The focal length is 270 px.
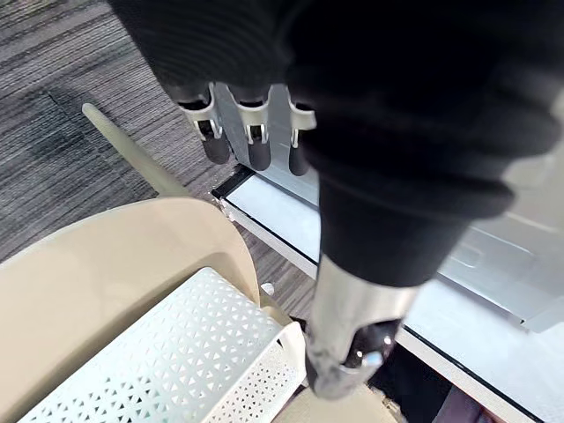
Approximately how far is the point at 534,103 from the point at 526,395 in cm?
50.4

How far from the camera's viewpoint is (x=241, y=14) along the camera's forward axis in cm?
4.4

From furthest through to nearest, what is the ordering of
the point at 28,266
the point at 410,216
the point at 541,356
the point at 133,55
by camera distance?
the point at 133,55, the point at 541,356, the point at 28,266, the point at 410,216

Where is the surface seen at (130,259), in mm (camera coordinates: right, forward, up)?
(-138, 234, -35)

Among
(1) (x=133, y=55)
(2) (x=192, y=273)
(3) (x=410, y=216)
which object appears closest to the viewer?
(3) (x=410, y=216)

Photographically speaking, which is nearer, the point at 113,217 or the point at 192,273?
the point at 113,217

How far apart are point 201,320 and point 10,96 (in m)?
0.494

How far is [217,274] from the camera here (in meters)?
0.303

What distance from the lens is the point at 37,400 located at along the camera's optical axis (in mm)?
227

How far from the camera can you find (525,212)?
24.0 cm

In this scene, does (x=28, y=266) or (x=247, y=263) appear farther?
(x=247, y=263)

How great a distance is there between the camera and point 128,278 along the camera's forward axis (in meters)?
0.241

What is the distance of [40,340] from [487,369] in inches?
21.01

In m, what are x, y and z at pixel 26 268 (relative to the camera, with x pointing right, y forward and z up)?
(-0.180, 0.183, -0.034)

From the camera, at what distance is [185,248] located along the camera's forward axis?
26.9 centimetres

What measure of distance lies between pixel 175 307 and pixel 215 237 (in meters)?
0.081

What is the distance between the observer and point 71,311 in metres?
0.217

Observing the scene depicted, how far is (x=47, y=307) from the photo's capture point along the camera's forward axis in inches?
7.95

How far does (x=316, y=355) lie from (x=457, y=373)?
1.437 feet

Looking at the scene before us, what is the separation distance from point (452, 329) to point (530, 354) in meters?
0.104

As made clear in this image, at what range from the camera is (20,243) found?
50.7 centimetres

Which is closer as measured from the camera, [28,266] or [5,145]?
[28,266]

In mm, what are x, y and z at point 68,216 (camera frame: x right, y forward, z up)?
(-448, 542, 5)
